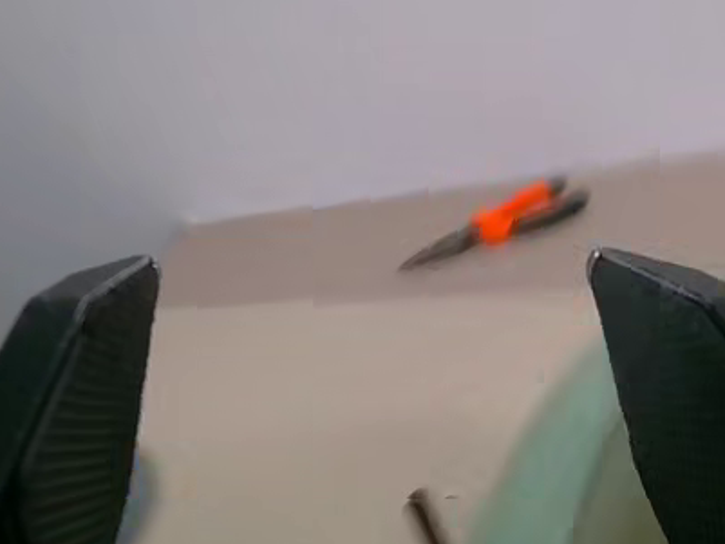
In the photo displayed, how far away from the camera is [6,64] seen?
0.844 metres

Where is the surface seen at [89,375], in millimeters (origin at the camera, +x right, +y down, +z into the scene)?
(-28, 10, 70)

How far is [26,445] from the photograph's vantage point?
58mm

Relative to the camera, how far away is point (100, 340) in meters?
0.075

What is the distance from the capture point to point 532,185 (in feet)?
2.125

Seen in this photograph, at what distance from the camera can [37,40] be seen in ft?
2.652

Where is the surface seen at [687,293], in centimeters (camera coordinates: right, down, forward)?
(3.6, 0.2, 8.1)

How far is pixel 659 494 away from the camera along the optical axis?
0.287 ft

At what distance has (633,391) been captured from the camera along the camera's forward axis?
0.311ft

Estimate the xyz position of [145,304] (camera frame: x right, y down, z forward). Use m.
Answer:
(-0.029, 0.004, 0.093)

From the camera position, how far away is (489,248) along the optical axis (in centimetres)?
57.8

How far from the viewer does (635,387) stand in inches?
3.70
